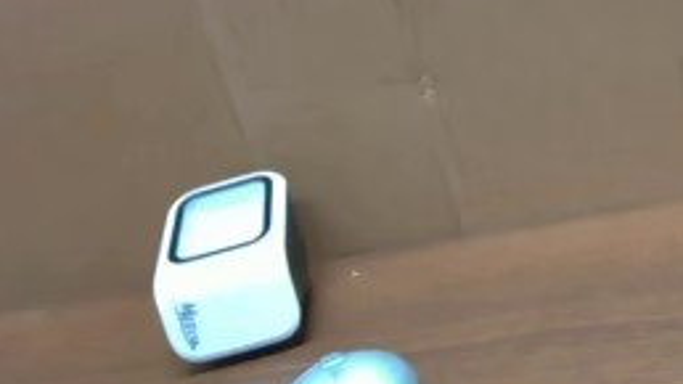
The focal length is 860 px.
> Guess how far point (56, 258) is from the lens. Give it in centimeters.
78.6
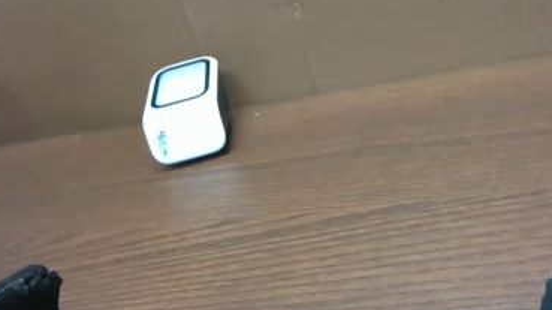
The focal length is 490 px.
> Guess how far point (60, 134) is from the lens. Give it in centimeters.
81.8
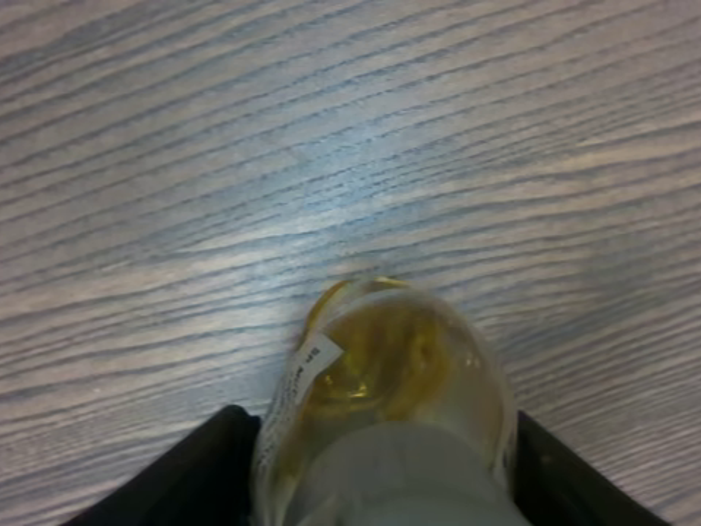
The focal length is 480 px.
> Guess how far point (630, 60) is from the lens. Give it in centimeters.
20.5
